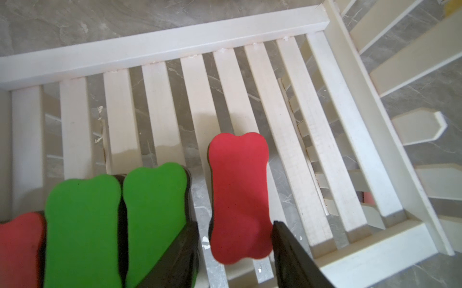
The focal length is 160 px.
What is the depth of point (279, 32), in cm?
14.2
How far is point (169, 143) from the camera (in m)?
0.122
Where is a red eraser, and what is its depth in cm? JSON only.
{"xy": [238, 154], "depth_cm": 10.3}
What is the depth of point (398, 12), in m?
0.105
